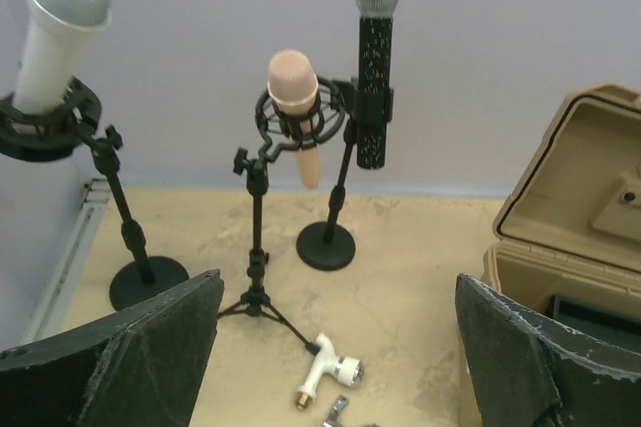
Measuring each object's horizontal distance from the right edge of the image, which is closer, the white microphone at (52, 44) or the black microphone at (374, 89)?
=> The black microphone
If the white microphone at (52, 44) slides right in the image, does the sideways gap between it and the pink microphone at (295, 98) get smaller?
=> Yes
